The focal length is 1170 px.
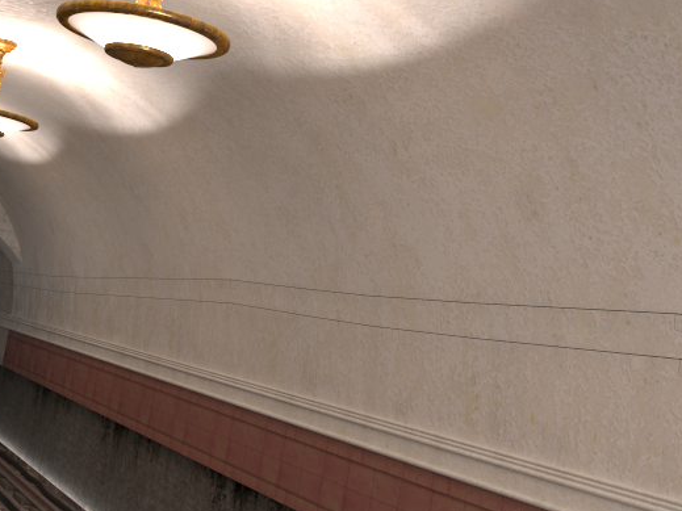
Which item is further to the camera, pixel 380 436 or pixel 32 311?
pixel 32 311

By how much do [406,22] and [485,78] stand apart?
1.87 ft

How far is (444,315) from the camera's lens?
27.3 ft

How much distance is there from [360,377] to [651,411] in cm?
322

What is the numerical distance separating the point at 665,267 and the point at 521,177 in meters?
1.11

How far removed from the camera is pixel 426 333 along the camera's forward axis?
28.0 feet

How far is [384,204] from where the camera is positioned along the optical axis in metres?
8.62

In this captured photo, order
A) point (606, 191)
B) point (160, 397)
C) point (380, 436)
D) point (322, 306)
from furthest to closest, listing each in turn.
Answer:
point (160, 397) > point (322, 306) > point (380, 436) > point (606, 191)

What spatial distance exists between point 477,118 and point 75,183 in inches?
366

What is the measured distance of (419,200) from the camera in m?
8.18

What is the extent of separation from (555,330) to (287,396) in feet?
12.4

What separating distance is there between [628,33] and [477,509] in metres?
3.50

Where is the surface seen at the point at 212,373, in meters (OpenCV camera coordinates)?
(-1.34, 1.22, 12.14)

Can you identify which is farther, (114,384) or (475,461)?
(114,384)

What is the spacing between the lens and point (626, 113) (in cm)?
606

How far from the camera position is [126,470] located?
1427 cm

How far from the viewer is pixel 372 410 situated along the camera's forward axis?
9.20 m

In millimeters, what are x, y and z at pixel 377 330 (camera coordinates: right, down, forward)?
(277, 574, 9181)

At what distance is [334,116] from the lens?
8.48m

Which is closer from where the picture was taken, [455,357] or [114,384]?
[455,357]

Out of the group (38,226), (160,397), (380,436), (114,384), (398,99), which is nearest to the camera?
(398,99)

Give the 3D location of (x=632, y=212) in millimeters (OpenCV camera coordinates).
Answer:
(1538, -238, 6399)

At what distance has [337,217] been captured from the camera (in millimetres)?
9354
